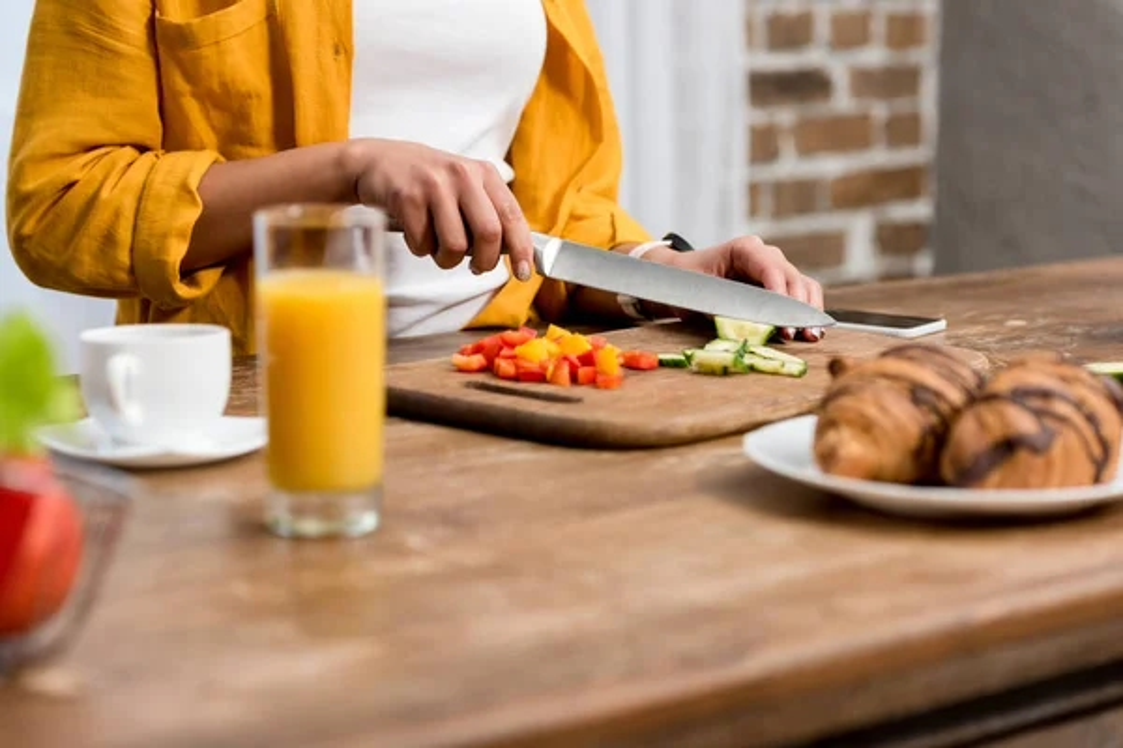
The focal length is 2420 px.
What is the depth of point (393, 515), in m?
1.26
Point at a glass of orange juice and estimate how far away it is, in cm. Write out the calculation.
Position in the image: (322, 365)
Endpoints: (315, 204), (326, 533)
Apparent size = √((326 − 315)² + (533 − 204)²) = 329 px
True size ≈ 16.5 cm
Depth = focal length × true size / apparent size = 2420 × 16.5 / 329 = 121.4 cm
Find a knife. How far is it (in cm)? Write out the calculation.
Position in the image: (670, 283)
Endpoints: (536, 253), (831, 324)
Apparent size = √((831 − 536)² + (324 − 253)²) = 303 px
True size ≈ 21.2 cm
Depth = focal length × true size / apparent size = 2420 × 21.2 / 303 = 169.3 cm
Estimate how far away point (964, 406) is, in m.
1.25
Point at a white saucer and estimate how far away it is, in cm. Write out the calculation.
Position in the image: (156, 457)
Endpoints: (45, 445), (264, 444)
Apparent size = √((264 − 45)² + (445 − 444)²) = 219 px
True size ≈ 12.5 cm
Depth = focal length × true size / apparent size = 2420 × 12.5 / 219 = 138.1 cm
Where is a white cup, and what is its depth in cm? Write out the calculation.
Position in the image: (156, 380)
Endpoints: (81, 380), (229, 380)
Apparent size = 229 − 81 = 148 px
True size ≈ 8.1 cm
Depth = focal length × true size / apparent size = 2420 × 8.1 / 148 = 132.4 cm
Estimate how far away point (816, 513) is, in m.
1.25
